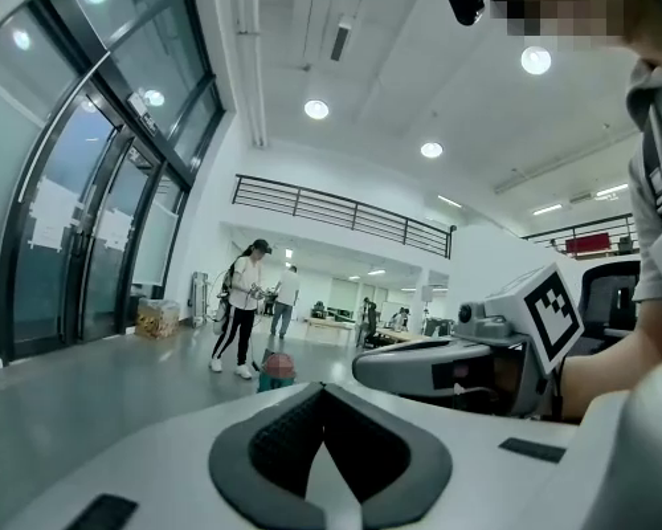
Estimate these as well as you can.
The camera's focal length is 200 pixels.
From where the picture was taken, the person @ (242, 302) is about 6.6 feet away.
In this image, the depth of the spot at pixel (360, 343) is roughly 16.6 feet.
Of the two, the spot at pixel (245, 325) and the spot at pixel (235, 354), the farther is the spot at pixel (235, 354).
